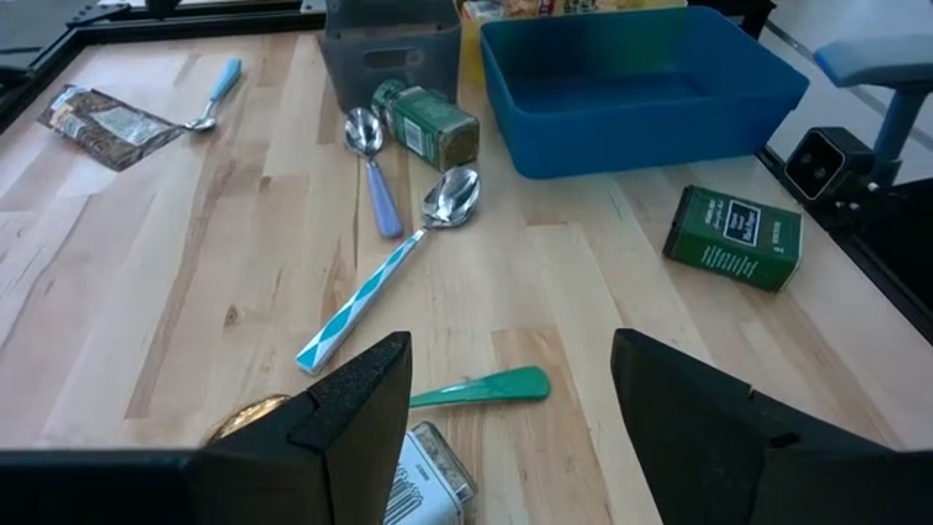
You're trying to reach the green tin at pixel 734,238. Move left or right?
=> Right
By how much should the gripper move forward to bring its tips level with the green tin at pixel 734,238? In cm, please. Roughly is fine.
=> Approximately 21cm
